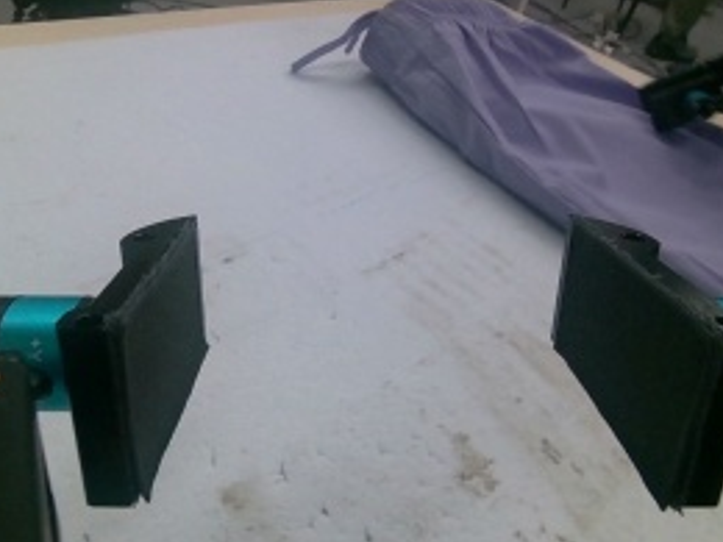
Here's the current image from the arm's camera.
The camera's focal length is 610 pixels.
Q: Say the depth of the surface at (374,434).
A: I'd estimate 0.197 m.
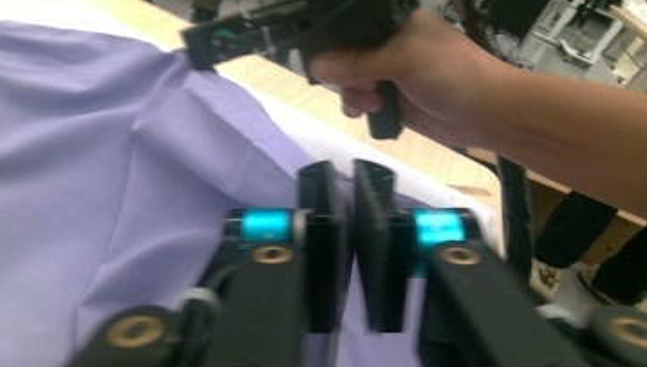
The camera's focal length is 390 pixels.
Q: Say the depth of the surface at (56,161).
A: I'd estimate 0.231 m.
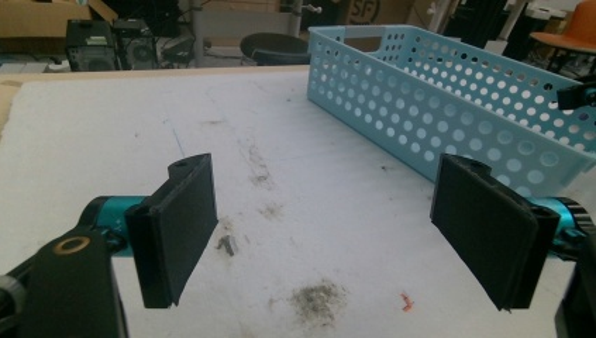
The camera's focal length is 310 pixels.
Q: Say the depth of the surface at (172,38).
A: I'd estimate 2.505 m.
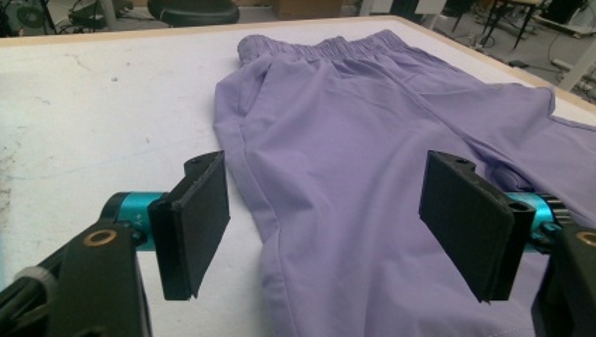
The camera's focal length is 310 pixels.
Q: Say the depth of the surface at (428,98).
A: I'd estimate 0.354 m.
